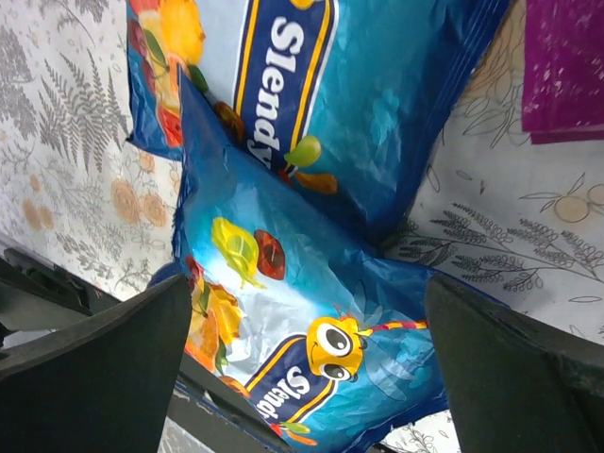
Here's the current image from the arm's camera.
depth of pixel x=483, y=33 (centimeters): 14.3
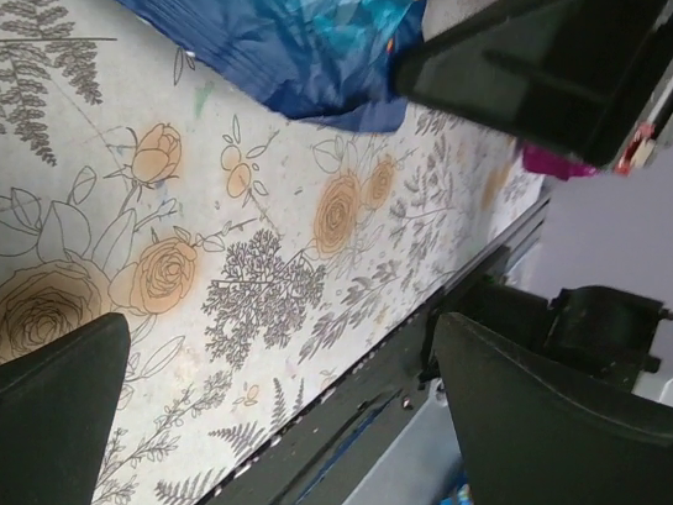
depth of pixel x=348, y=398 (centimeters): 33.8
